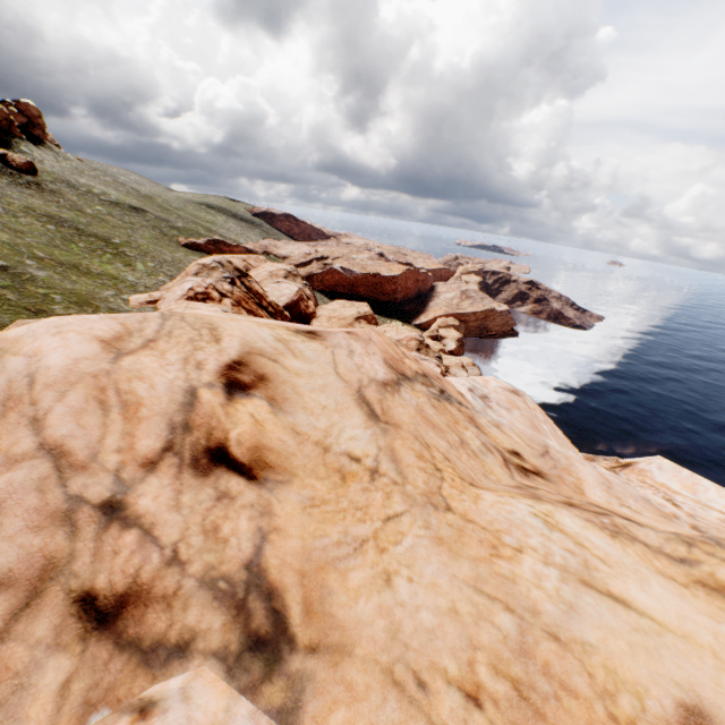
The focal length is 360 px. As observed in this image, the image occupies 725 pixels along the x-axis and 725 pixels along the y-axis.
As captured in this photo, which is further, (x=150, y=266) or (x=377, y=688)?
(x=150, y=266)

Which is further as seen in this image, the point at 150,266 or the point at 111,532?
the point at 150,266

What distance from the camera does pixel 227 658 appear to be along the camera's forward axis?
2.86m

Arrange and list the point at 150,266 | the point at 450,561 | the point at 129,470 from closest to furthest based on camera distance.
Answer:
the point at 129,470
the point at 450,561
the point at 150,266

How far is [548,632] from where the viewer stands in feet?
13.1

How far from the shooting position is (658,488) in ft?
46.5

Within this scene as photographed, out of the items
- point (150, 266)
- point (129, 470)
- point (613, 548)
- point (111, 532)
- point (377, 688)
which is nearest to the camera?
point (377, 688)

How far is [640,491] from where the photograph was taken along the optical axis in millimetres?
11133

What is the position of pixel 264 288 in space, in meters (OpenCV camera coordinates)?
(-15.41, -11.67, 57.00)

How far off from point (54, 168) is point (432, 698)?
90106 mm

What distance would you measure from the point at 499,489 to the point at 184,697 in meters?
5.60

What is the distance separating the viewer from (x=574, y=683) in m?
3.54

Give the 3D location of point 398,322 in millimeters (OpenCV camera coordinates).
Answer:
(7660, -8632, 77812)

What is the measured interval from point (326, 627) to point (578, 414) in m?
64.0

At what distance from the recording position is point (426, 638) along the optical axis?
3604 millimetres

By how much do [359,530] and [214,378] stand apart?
3168 mm

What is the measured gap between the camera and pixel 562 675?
3578 millimetres

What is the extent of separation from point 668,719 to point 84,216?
242ft

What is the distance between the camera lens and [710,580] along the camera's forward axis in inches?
209

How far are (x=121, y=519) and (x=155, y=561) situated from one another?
0.58 meters

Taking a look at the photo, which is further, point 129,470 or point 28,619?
point 129,470

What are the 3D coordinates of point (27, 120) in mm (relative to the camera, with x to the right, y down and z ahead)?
(-62505, -45160, 67688)

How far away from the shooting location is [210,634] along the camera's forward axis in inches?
116
